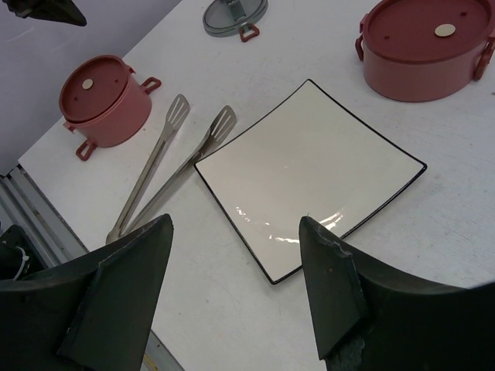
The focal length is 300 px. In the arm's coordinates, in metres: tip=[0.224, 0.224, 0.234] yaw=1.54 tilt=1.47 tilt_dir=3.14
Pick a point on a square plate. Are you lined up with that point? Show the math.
Square plate: at (310, 160)
Going straight down, the gripper lands at: (307, 311)
Error right in the picture: about 0.025 m
Error up in the picture: about 0.181 m
Picture right, in the arm's axes = (cos(yaw), sin(yaw)) = (cos(1.54), sin(1.54)) = (0.031, 1.000)
Picture up, in the arm's axes = (-sin(yaw), cos(yaw)) = (-1.000, 0.031)
Move = error right * picture right + error up * picture up = 0.025 * (0.031, 1.000) + 0.181 * (-1.000, 0.031) = (-0.180, 0.031) m
Target = tip + move = (0.224, 0.224) + (-0.180, 0.031) = (0.044, 0.255) m
Distance to move = sqrt((-0.180)^2 + 0.031^2) = 0.183 m
Lined up (within 0.02 m)? 0.183 >= 0.02, so no
